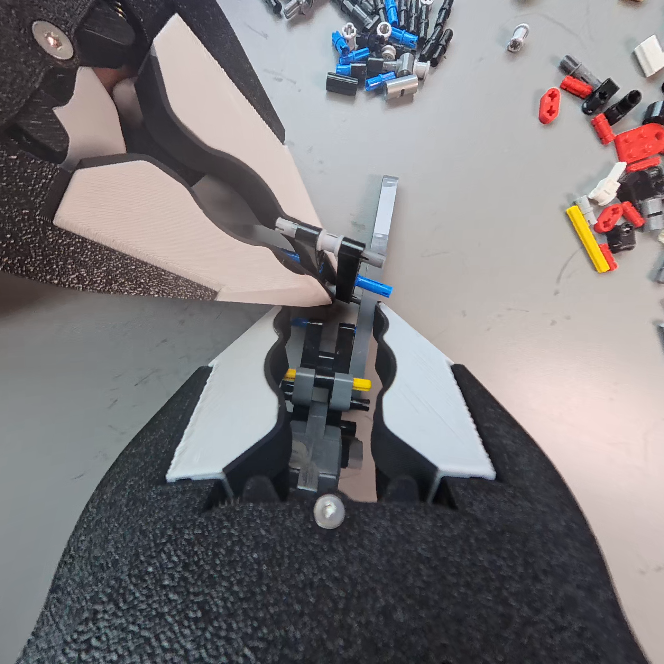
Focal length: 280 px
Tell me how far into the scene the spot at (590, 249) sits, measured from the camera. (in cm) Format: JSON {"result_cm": 15.0}
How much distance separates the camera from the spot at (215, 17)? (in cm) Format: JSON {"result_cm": 8.0}
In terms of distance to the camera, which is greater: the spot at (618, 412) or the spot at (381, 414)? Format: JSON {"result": "spot at (618, 412)"}
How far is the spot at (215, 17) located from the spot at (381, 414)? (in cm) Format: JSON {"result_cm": 12.2}
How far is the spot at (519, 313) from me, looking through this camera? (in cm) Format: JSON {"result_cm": 15.6}
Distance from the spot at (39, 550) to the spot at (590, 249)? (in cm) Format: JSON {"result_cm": 35.2}
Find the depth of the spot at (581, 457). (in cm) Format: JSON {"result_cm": 16.2}
